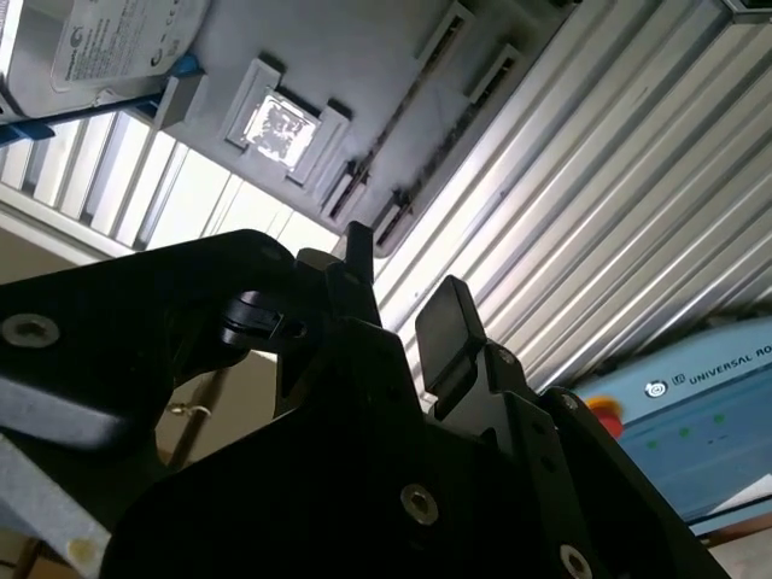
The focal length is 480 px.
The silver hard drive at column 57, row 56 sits 17.1 centimetres from the camera.
